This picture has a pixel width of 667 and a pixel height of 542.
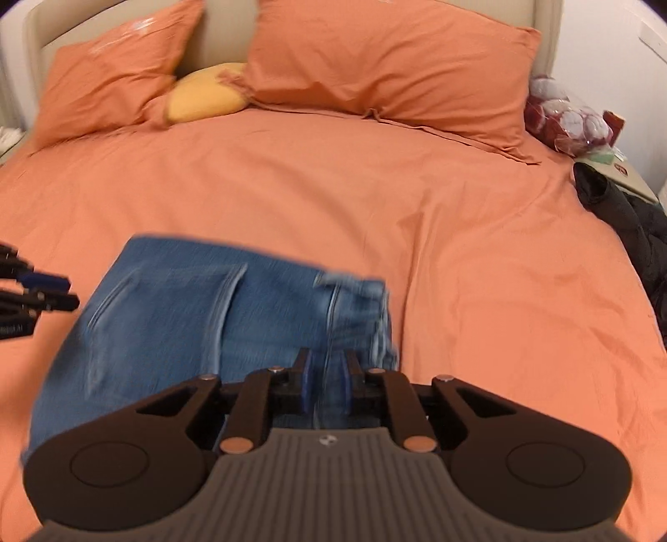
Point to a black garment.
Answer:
(625, 217)

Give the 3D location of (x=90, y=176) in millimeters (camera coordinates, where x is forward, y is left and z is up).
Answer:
(473, 501, 214)

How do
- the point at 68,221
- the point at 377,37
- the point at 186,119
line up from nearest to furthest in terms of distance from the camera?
the point at 68,221, the point at 377,37, the point at 186,119

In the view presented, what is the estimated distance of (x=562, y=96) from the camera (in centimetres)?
50.3

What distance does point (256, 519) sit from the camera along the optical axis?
0.036 m

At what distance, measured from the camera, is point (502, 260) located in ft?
1.137

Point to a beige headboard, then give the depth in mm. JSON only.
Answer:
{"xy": [217, 37], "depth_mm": 619}

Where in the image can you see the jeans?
[200, 325]

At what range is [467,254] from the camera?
350 millimetres

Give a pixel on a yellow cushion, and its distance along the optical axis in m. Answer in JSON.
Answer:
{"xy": [204, 94], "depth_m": 0.579}

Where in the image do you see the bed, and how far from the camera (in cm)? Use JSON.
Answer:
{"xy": [458, 208], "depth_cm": 40.0}

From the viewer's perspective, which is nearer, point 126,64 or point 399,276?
point 399,276

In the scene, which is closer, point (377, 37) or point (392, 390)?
point (392, 390)

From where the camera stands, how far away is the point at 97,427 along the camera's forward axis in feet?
0.165

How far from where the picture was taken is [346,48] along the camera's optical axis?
492 mm

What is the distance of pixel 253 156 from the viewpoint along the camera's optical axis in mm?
476

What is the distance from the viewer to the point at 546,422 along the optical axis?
0.055m

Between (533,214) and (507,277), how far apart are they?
6.25 inches

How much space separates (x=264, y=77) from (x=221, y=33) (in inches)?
11.35

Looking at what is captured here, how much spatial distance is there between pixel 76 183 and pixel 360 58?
0.636 m

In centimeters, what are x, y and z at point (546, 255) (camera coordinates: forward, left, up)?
(35.5, -29.0, 3.4)

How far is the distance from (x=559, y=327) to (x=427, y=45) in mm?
549
